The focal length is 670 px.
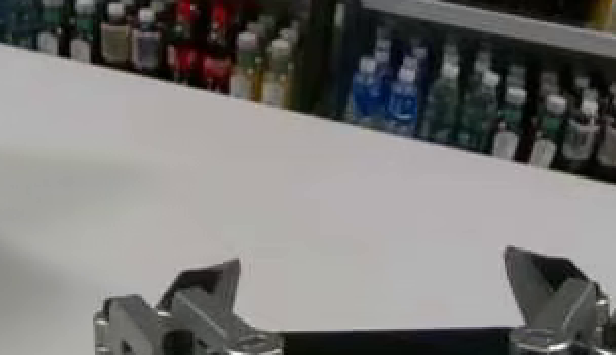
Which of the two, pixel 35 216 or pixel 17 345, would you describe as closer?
pixel 17 345

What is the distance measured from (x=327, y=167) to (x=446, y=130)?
0.83 metres

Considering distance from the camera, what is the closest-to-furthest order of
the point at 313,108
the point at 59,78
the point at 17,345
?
1. the point at 17,345
2. the point at 59,78
3. the point at 313,108

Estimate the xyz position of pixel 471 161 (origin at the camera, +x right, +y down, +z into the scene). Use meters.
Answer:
(0.142, -0.014, 0.577)

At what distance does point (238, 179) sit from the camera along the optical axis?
0.51 metres

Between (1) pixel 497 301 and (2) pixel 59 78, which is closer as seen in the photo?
(1) pixel 497 301

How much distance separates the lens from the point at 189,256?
1.421 ft

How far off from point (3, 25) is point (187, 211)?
1.20m

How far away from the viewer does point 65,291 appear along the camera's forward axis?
39.7cm

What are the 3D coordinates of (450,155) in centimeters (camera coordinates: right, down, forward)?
(12.5, -2.0, 58.0)

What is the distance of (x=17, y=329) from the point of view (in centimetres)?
37.1

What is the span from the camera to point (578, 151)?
1.26 m

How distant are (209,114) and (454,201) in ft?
0.73

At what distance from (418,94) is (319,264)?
3.077 feet

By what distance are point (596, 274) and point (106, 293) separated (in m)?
0.32

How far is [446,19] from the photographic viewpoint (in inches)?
48.08

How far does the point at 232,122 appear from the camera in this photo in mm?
583

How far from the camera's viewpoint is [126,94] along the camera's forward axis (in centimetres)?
60.3

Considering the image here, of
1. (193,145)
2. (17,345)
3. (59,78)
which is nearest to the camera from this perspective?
(17,345)

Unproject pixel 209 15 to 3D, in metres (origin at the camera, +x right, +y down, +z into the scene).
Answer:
(-0.201, -0.335, 1.382)

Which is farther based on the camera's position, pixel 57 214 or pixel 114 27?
pixel 114 27

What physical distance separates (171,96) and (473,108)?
81.4 cm

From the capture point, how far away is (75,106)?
575mm
